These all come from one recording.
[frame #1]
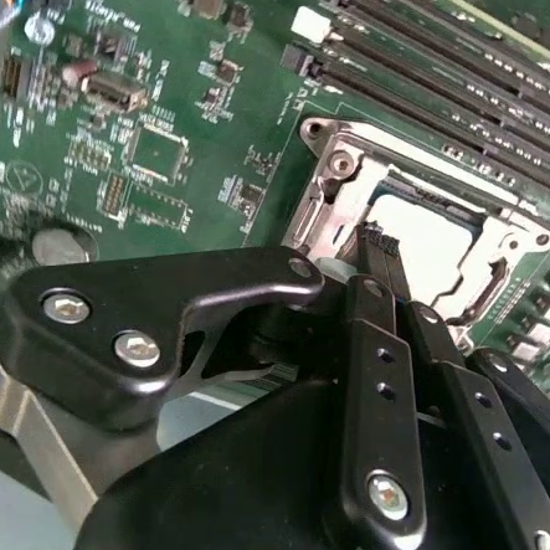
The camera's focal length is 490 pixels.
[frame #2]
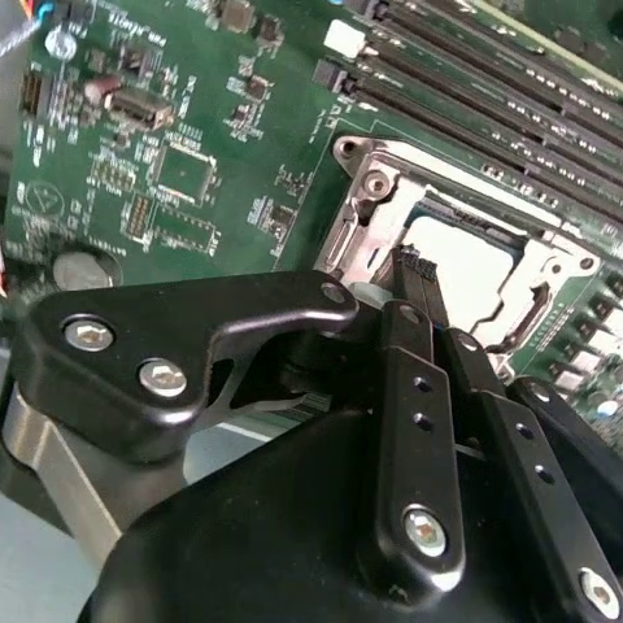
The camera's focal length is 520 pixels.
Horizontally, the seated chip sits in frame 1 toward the left.
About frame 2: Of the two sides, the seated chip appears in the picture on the left.
